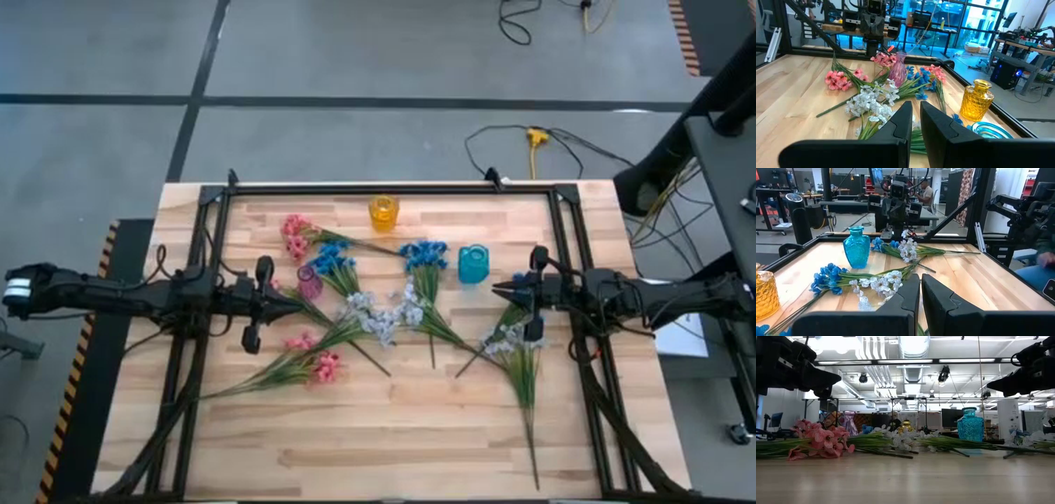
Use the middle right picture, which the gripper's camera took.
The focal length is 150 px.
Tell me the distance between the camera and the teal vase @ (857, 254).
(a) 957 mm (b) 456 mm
(b) 456 mm
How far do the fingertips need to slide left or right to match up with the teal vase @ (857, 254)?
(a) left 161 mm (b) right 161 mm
(a) left 161 mm
